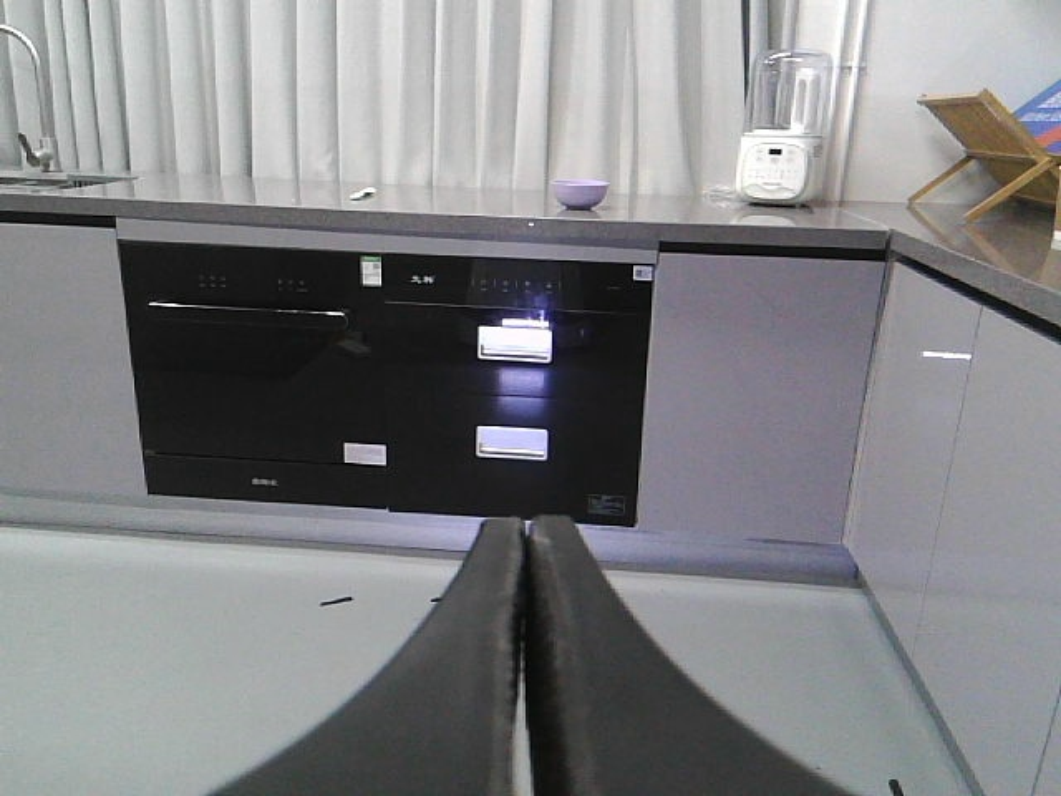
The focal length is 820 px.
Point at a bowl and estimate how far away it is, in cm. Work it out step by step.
Position in the image: (581, 191)
Endpoints: (554, 194), (605, 194)
Apparent span = 605 - 554 = 51 px
Real span: about 11.4 cm
Distance = focal length * real span / apparent span = 820 * 11.4 / 51 = 183.3 cm
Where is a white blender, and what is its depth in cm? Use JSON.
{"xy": [784, 128], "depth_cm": 201.2}
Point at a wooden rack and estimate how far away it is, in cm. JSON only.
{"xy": [995, 141], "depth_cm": 190.0}
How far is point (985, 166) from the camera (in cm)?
209.5
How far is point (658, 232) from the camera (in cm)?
168.0
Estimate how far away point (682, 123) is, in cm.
220.4
